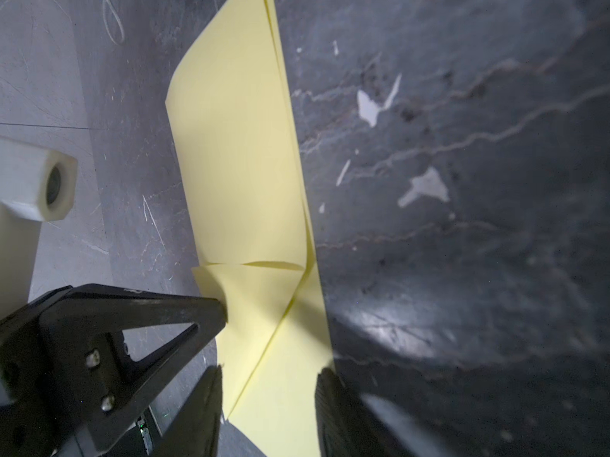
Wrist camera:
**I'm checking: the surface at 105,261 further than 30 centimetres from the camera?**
yes

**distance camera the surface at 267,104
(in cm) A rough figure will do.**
It's 10 centimetres away.

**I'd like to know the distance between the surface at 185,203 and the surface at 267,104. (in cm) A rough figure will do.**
Best guess: 10 centimetres.

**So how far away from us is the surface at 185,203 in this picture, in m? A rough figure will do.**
I'd estimate 0.17 metres.

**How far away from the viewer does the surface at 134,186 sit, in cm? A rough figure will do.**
Estimated at 26 centimetres.

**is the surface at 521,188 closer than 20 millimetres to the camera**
no

